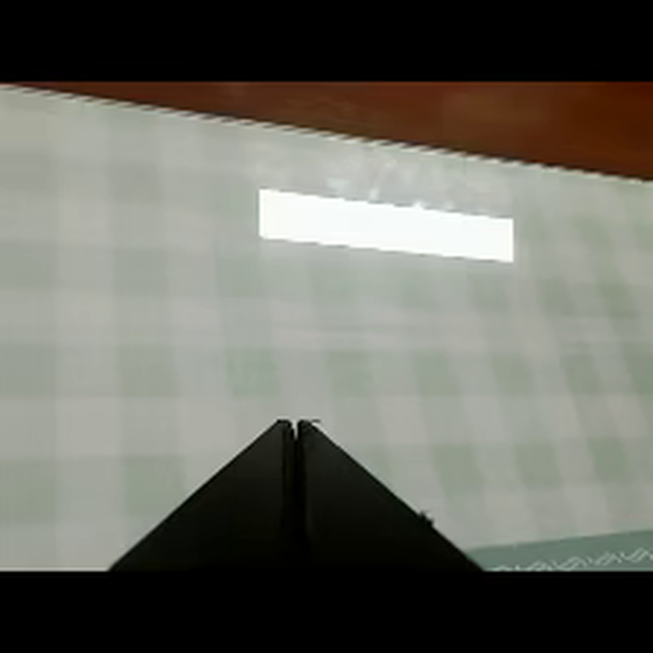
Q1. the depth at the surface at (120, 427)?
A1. 45.9 cm

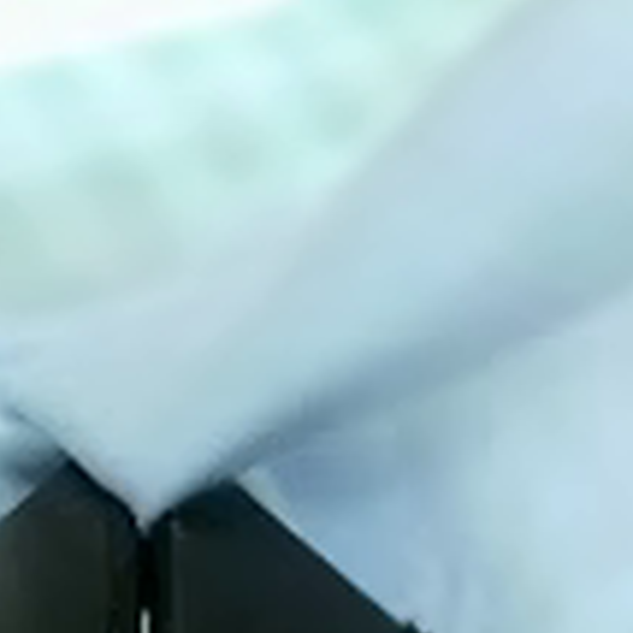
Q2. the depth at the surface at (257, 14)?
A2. 86.7 cm

